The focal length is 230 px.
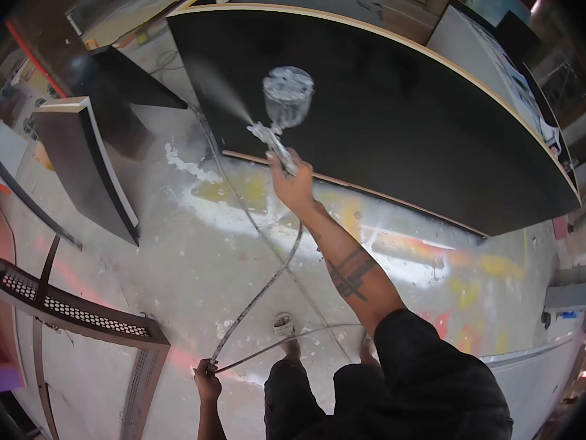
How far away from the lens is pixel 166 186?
1.243 metres

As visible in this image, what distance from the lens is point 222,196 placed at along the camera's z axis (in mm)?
1236

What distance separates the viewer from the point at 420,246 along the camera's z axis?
1.226m

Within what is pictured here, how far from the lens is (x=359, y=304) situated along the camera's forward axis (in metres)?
0.371

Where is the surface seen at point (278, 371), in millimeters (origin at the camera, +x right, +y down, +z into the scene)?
(-45, 499, 618)

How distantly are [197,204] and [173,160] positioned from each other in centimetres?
36.2

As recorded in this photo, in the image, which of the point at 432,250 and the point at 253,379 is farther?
the point at 432,250

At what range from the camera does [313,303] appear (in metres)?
1.131

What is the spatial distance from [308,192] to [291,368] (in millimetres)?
582

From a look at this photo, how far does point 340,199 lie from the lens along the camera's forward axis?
1254 millimetres

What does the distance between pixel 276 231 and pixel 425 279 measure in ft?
3.151

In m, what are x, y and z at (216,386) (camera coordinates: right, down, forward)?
(-0.202, 0.448, 0.455)

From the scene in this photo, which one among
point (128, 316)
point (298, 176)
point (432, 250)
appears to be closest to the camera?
point (298, 176)

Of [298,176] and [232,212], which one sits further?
[232,212]

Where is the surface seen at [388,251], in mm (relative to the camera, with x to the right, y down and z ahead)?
(556, 183, 1215)

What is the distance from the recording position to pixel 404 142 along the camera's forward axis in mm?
1942

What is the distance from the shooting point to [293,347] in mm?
1000

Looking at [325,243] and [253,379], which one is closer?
[325,243]

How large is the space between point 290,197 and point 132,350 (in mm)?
1392

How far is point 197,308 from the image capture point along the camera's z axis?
1.078 metres

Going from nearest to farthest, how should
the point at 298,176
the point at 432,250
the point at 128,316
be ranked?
the point at 298,176 < the point at 128,316 < the point at 432,250

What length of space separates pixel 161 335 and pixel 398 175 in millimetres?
2352

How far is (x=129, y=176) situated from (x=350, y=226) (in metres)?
1.450
